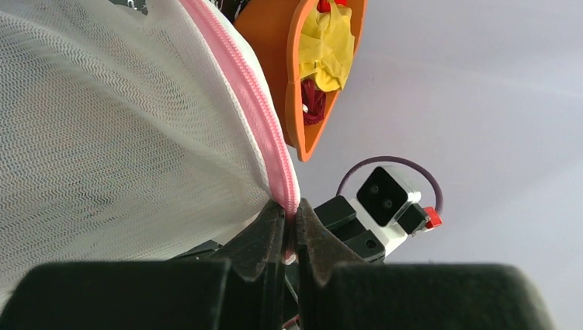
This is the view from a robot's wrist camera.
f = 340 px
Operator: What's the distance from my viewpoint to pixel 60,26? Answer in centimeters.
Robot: 15.9 centimeters.
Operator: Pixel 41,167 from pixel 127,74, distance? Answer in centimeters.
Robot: 5.8 centimeters.
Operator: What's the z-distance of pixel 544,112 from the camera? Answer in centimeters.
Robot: 69.4 centimeters.
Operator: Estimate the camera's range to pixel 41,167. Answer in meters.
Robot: 0.155 meters.
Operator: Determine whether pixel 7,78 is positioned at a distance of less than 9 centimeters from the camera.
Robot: No.
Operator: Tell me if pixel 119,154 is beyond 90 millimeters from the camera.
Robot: Yes.
